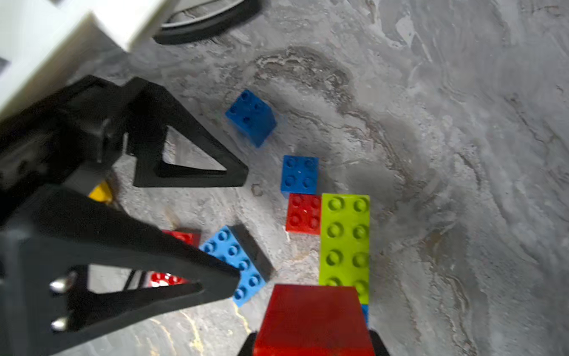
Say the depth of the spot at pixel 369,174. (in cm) Its depth is about 28.3 centimetres.
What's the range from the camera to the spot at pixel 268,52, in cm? It's roughly 33.0 centimetres from the lens.
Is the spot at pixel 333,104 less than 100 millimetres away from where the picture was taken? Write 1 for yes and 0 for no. 0
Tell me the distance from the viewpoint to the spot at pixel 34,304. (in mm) It's about 103 millimetres away.
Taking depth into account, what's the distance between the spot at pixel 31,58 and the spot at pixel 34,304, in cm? Straight line: 7.7 centimetres.
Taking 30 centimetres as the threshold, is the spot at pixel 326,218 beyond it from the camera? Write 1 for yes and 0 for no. 0
